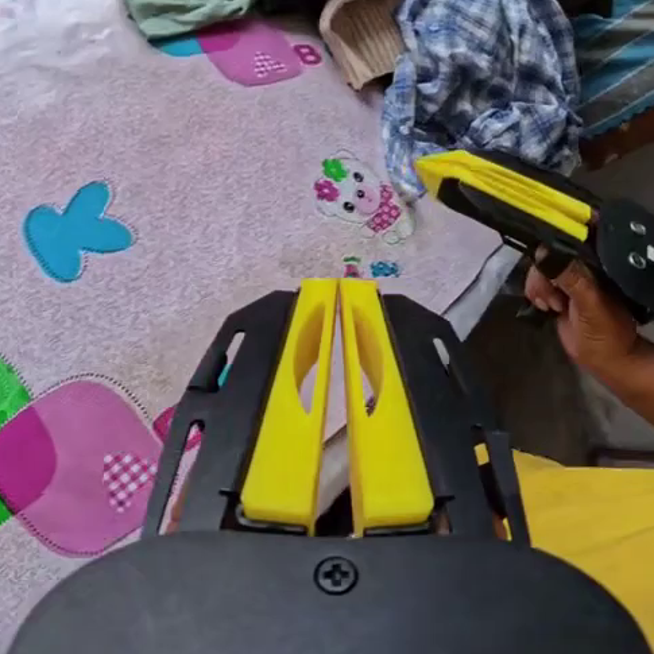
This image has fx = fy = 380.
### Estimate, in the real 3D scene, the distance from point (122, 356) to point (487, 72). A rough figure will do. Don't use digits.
Seven hundred twenty-four millimetres

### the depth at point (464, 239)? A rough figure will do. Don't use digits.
Six hundred thirty-one millimetres

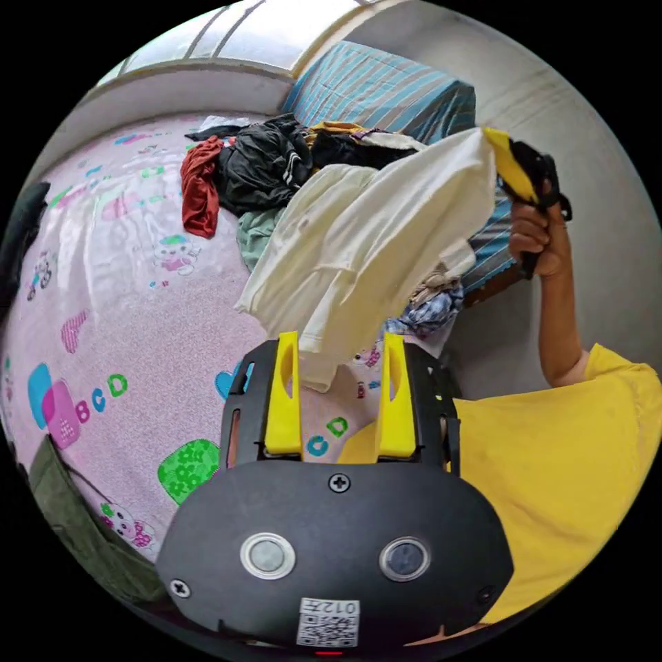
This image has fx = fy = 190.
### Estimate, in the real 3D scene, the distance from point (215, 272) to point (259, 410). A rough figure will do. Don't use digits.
Five hundred fifty-two millimetres

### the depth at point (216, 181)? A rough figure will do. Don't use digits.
Five hundred twenty-four millimetres

